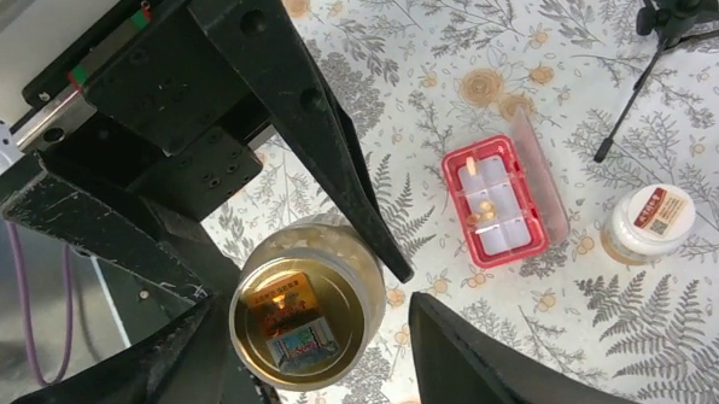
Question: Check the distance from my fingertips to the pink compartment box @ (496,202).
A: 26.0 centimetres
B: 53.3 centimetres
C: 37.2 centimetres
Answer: C

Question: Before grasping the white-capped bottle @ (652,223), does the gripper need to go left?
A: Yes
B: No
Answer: B

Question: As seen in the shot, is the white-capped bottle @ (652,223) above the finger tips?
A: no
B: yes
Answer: B

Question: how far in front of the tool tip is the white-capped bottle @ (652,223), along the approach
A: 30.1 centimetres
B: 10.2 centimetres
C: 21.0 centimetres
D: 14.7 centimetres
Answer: D

